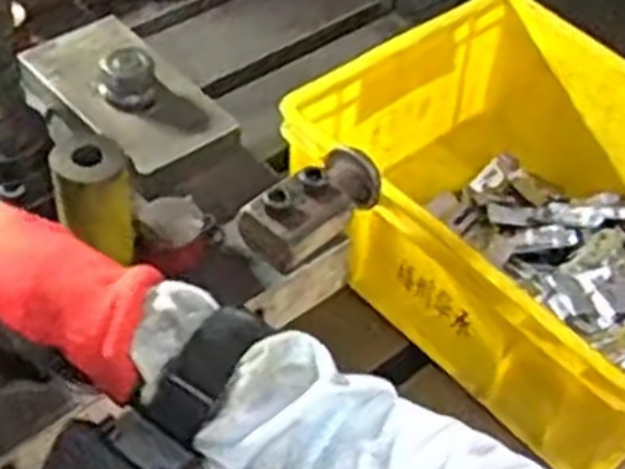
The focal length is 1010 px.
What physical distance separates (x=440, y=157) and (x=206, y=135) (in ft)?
0.91

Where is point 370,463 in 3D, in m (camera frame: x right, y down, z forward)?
(0.022, 0.085, 0.368)

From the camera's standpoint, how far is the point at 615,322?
69.9 cm

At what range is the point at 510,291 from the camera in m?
0.64

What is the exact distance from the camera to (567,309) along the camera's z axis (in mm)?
709

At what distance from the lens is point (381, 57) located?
2.583 feet

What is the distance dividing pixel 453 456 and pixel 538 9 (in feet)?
1.87

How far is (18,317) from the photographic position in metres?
0.41

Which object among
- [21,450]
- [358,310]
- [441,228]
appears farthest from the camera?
[358,310]

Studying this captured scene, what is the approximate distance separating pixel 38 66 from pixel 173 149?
0.12 m

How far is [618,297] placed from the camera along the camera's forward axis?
72.1 cm

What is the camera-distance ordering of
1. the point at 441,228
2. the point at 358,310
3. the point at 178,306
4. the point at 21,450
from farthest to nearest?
the point at 358,310 > the point at 441,228 > the point at 21,450 > the point at 178,306

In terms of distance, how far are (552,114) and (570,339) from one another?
0.35m

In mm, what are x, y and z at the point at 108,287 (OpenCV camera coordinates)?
(-82, 22, 408)

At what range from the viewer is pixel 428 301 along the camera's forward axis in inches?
28.76

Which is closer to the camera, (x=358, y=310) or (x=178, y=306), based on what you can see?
(x=178, y=306)

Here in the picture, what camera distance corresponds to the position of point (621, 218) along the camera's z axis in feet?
2.65

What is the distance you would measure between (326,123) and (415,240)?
15.8 cm

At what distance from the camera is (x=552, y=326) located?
2.035ft

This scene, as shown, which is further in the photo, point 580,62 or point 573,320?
point 580,62

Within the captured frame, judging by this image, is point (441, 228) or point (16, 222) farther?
point (441, 228)

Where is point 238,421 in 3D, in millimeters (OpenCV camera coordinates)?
(-28, 72, 384)

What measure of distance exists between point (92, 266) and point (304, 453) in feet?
0.39
